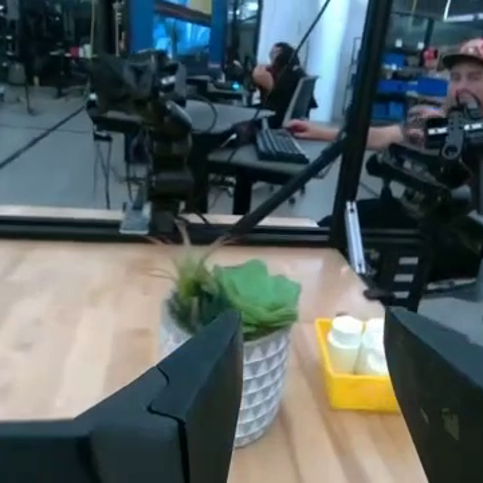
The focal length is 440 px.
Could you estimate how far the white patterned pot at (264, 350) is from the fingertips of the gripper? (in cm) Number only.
29.3
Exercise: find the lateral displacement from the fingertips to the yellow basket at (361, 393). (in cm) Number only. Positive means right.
9.0
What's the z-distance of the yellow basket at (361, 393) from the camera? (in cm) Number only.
48.2
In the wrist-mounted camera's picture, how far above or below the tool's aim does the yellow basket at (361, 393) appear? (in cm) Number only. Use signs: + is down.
26.3
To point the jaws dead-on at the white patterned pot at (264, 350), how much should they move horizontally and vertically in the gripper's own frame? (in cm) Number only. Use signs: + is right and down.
[-1.6, 16.7]
